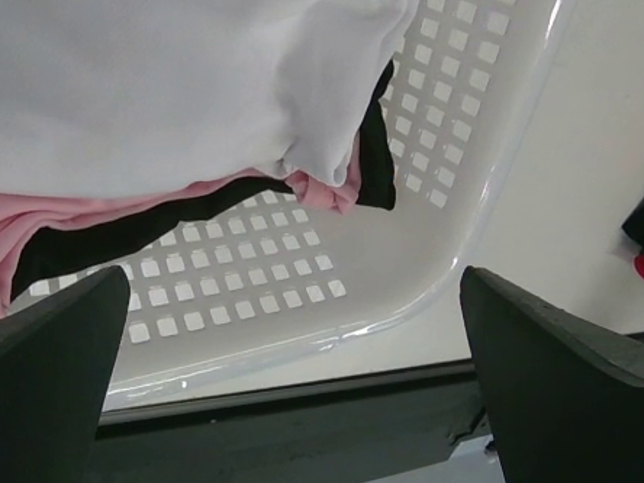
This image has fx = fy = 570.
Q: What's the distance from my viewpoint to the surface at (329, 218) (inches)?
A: About 10.3in.
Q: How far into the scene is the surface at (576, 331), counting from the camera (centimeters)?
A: About 10.0cm.
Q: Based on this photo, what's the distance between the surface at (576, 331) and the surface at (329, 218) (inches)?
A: About 6.6in.
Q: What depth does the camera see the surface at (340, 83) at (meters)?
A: About 0.209m.
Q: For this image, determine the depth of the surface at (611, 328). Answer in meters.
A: About 0.650m.
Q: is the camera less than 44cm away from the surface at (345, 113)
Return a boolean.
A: True
